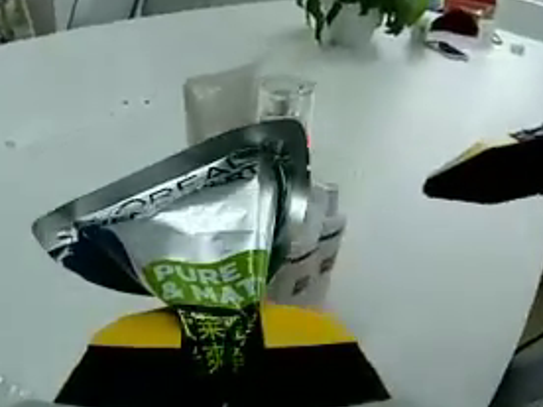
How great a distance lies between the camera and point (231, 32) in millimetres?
1035

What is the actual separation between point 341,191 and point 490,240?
18.5 centimetres

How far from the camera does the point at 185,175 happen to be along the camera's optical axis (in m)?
0.141

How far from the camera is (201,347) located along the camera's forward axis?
0.095 meters

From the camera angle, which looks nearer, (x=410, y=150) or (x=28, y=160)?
(x=28, y=160)

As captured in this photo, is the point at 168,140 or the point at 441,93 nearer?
the point at 168,140

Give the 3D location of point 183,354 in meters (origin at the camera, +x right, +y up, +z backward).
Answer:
(-0.018, -0.034, -0.086)

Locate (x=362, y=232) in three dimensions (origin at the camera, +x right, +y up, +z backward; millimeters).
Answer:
(94, -32, -422)

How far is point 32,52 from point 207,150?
924mm

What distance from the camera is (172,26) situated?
3.486 ft

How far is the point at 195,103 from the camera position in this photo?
22.4 centimetres

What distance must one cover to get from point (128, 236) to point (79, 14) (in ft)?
3.978

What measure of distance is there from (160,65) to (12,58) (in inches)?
14.91

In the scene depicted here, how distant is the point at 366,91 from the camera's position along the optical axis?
75.1cm

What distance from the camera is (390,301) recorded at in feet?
1.141

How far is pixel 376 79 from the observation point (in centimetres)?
81.2

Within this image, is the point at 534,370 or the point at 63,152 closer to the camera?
the point at 534,370
